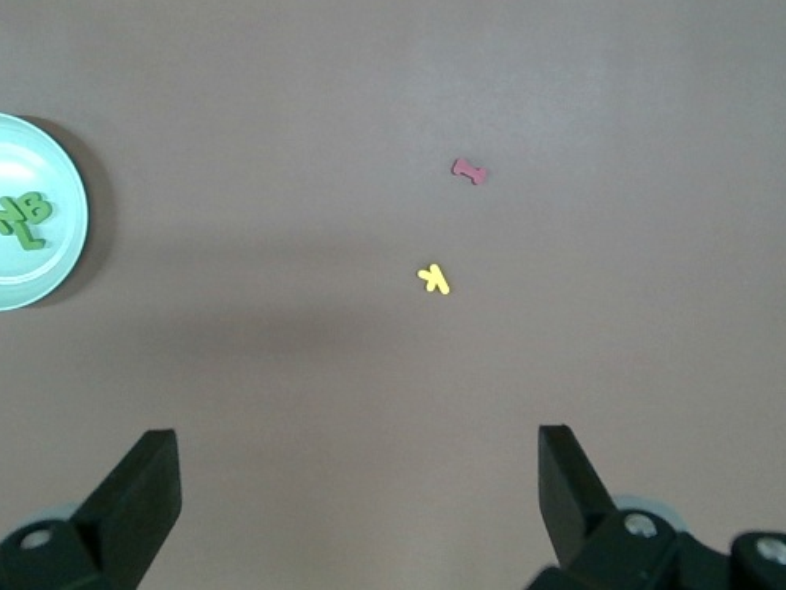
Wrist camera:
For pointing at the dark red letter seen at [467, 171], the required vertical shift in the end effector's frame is up.
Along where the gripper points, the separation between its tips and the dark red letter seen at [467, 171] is 17 inches.
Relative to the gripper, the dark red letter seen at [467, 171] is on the right.
